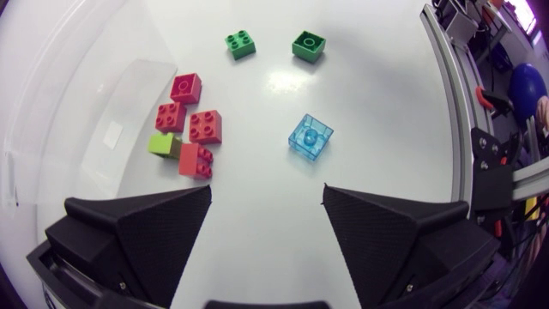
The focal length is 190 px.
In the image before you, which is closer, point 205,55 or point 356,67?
point 356,67

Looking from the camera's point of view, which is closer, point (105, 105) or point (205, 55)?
point (105, 105)

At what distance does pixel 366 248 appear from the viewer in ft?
0.197

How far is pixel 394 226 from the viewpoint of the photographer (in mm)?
47

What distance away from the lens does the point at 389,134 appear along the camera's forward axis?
0.189m

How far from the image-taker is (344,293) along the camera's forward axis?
14.3 cm

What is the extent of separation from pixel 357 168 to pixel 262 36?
0.215 metres

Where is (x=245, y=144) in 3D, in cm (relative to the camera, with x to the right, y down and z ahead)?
(-2.2, 0.5, 20.5)

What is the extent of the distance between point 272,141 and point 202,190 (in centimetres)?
11.7

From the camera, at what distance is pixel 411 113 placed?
192mm

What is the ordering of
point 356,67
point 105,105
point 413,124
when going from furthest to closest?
point 356,67 → point 413,124 → point 105,105

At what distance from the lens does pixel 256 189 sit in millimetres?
189

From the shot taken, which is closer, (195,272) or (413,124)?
(195,272)

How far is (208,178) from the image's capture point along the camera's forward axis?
0.645 feet

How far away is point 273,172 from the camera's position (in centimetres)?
19.2

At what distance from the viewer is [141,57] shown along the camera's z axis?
180 mm

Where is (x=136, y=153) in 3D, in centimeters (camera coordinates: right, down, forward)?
(-17.4, 1.8, 21.9)

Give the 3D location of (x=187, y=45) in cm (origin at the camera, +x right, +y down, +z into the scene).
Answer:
(-12.7, -15.3, 26.8)

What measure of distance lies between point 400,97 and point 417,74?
2.54 inches

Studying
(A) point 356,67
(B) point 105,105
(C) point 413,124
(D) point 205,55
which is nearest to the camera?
(B) point 105,105

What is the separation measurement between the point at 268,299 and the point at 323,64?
278mm

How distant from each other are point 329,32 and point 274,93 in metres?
0.136

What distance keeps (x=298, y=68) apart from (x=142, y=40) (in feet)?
0.633
